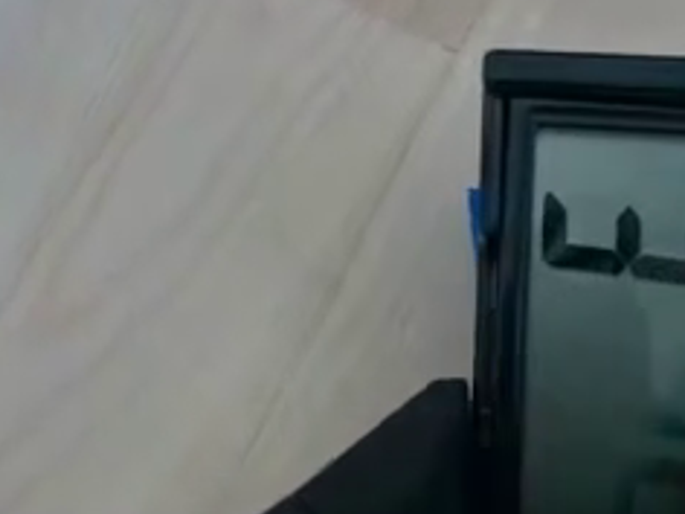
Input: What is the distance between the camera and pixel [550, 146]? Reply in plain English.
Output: It's about 4.0 inches away.
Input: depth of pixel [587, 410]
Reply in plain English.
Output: Its depth is about 3.8 inches.
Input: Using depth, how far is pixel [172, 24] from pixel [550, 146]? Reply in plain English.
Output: Estimated: 3.1 inches.
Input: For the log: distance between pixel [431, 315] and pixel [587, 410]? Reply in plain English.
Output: Approximately 2.0 inches.
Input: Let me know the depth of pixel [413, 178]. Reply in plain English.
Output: Pixel [413, 178] sits about 5.9 inches away.
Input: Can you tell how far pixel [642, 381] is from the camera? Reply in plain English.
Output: Around 3.8 inches.
